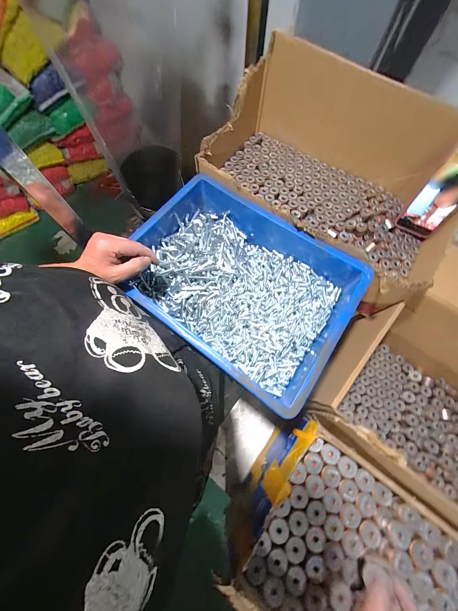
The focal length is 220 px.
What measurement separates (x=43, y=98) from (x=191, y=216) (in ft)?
4.87

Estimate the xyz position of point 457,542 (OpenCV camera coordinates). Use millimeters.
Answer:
(384, 398, 368)

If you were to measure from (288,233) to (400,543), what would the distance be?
57.0 centimetres

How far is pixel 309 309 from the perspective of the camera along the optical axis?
41.9cm

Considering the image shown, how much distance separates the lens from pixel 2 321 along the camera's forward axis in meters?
0.16

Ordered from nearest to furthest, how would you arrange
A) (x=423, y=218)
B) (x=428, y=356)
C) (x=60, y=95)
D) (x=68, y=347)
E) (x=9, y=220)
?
(x=68, y=347) → (x=423, y=218) → (x=428, y=356) → (x=60, y=95) → (x=9, y=220)

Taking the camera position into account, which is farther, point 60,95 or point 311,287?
point 60,95

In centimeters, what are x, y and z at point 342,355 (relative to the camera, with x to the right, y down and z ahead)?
(27.7, 12.1, 53.4)

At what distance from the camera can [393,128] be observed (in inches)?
23.00

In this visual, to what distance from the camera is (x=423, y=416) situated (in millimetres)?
550

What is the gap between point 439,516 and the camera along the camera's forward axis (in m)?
0.37

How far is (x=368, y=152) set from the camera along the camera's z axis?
0.67m

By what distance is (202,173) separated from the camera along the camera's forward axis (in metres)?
0.46

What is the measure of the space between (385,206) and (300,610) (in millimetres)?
774

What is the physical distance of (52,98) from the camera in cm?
119.6

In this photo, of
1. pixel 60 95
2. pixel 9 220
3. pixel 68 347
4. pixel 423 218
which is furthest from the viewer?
pixel 9 220

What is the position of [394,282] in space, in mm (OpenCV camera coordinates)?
(293, -42, 390)

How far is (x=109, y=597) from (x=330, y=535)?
0.43m

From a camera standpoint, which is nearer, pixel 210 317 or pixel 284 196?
pixel 210 317

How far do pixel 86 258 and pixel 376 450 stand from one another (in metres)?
0.55

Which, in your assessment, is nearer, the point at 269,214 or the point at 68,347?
the point at 68,347

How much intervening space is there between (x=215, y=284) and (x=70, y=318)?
0.28 m

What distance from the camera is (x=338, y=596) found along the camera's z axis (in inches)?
13.36
